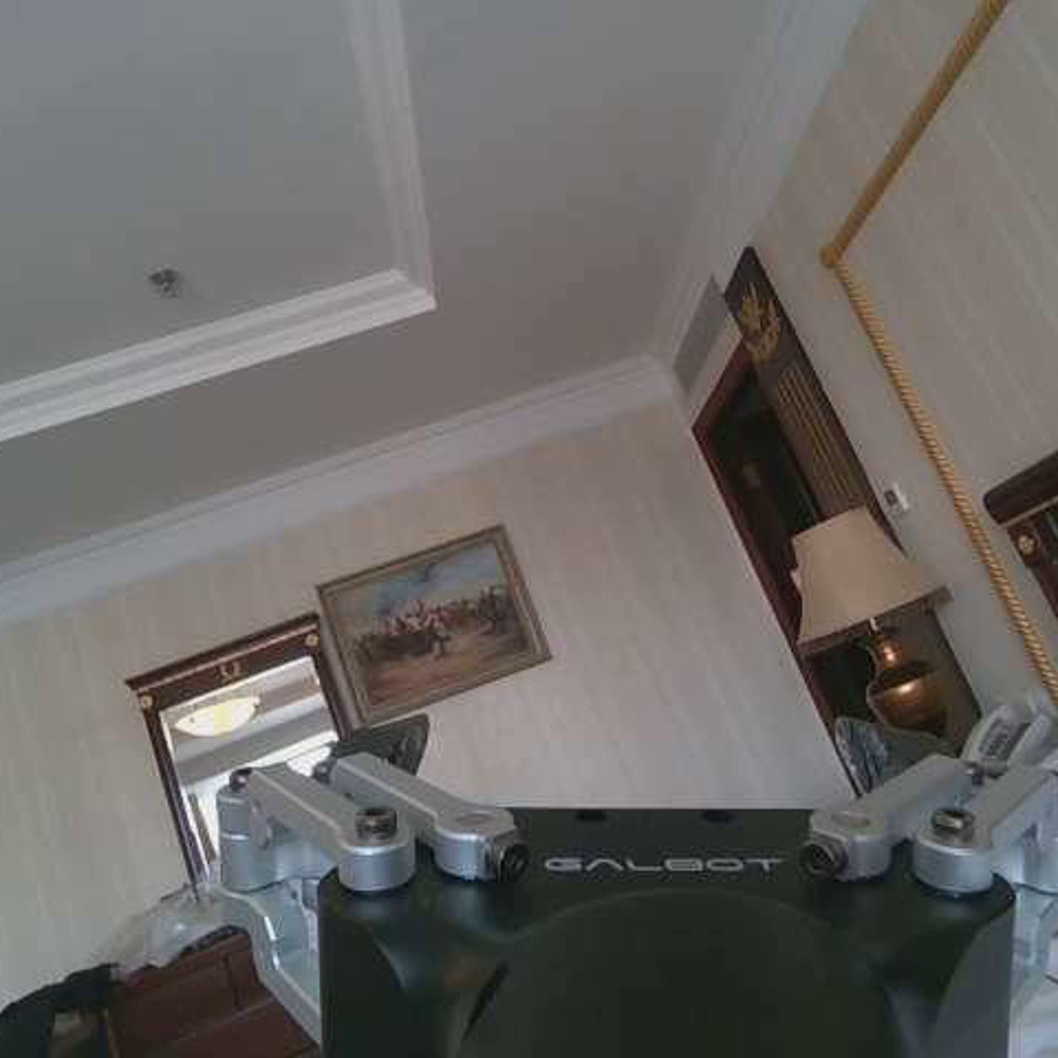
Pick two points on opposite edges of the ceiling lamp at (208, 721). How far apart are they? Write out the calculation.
True size ~ 31.1 cm
Opposite edges: (179, 731), (258, 705)
Size in the image = sqrt((258 - 179)**2 + (731 - 705)**2) = 83 px
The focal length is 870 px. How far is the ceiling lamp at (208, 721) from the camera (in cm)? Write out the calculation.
Distance from the camera = focal length * true size / size in the image = 870 * 31.1 / 83 = 326.0 cm
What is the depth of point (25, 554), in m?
3.354
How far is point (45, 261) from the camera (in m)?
2.164
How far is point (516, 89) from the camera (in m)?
2.099
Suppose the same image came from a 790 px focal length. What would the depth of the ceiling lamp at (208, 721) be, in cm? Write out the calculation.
Distance from the camera = focal length * true size / size in the image = 790 * 31.1 / 83 = 296.0 cm
